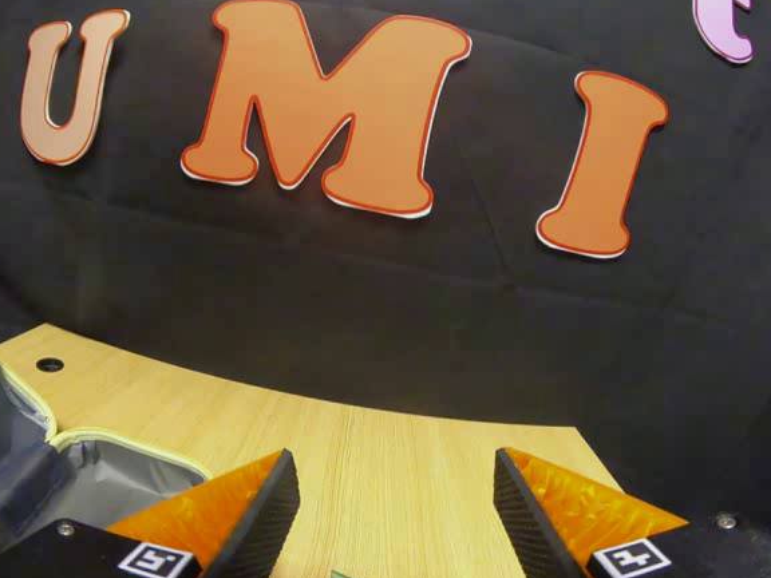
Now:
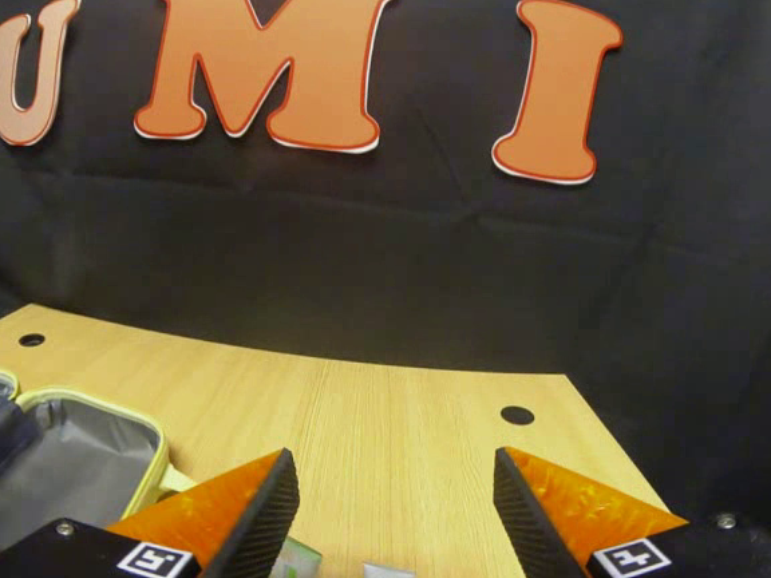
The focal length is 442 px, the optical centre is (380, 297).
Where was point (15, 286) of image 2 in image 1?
[31, 305]
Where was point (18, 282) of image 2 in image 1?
[34, 301]
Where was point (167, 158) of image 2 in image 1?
[212, 199]
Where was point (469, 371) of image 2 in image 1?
[488, 422]
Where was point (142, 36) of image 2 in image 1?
[195, 67]
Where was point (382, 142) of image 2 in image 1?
[434, 209]
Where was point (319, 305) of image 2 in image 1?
[351, 356]
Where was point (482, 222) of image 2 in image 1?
[518, 288]
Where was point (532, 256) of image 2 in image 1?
[560, 321]
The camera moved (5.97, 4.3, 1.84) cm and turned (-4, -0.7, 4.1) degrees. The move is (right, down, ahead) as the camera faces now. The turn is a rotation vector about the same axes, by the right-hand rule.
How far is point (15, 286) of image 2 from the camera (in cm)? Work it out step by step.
In image 1: (31, 305)
Lens distortion: too large to triangulate
Estimated depth ≈ 63.8 cm
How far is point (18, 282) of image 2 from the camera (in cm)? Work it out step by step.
In image 1: (34, 301)
Lens distortion: too large to triangulate
Estimated depth ≈ 63.7 cm
